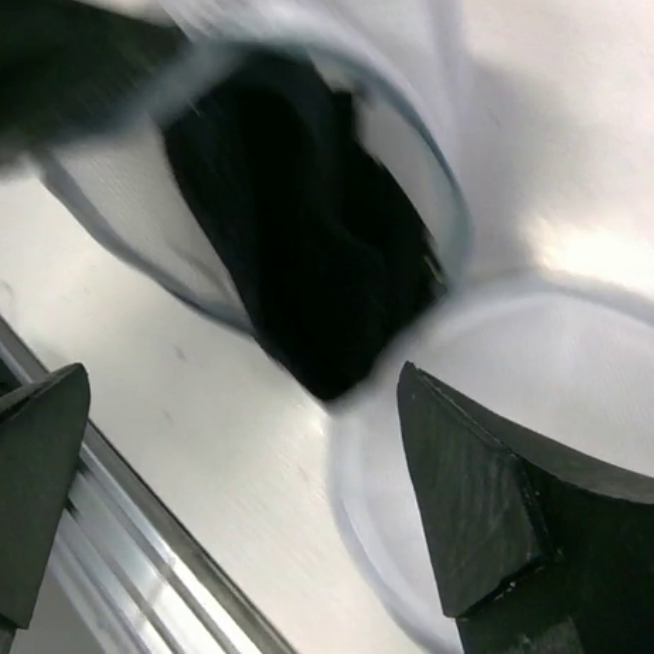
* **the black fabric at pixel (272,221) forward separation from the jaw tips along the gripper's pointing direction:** 7.2 cm
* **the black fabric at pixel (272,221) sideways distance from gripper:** right by 0.9 cm
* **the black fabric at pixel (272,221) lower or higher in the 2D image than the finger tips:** higher
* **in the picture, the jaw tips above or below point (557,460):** above
